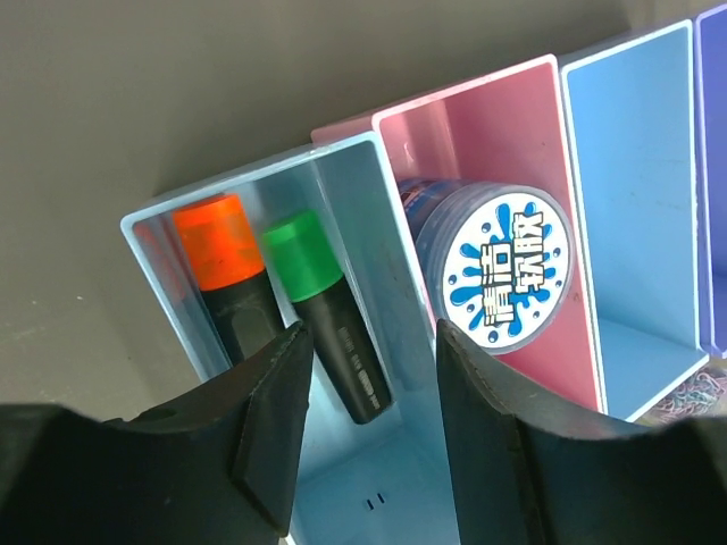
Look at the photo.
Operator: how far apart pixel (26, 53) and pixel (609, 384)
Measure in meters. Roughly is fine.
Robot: 0.29 m.
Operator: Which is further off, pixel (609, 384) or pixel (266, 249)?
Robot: Pixel (609, 384).
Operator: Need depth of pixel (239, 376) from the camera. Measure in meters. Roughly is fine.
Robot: 0.10 m.
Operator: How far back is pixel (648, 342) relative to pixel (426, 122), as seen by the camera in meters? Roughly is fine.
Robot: 0.04 m.
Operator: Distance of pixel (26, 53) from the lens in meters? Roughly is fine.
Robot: 0.15 m.
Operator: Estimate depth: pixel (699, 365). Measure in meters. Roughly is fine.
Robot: 0.23 m.
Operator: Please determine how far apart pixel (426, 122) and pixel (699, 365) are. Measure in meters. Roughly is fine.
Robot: 0.19 m.
